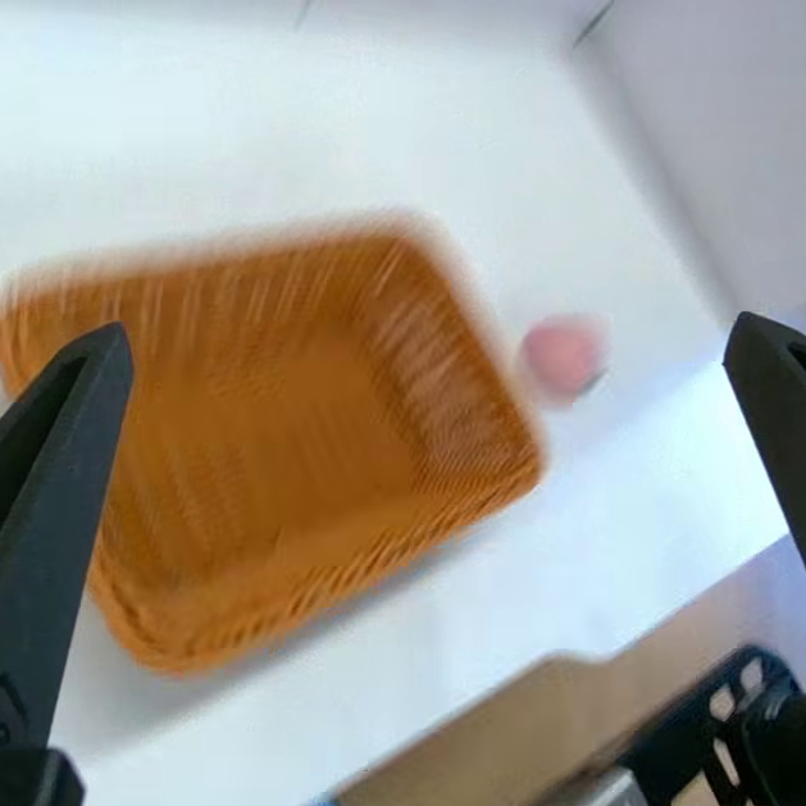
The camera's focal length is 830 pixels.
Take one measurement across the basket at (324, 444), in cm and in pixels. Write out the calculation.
Actual size ≈ 20.4 cm
Edge pixels: (203, 255), (346, 596)
Size in the image = √((346 − 203)² + (596 − 255)²) = 370 px
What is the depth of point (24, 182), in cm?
52.6
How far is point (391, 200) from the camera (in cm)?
72.5
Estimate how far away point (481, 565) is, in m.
0.60
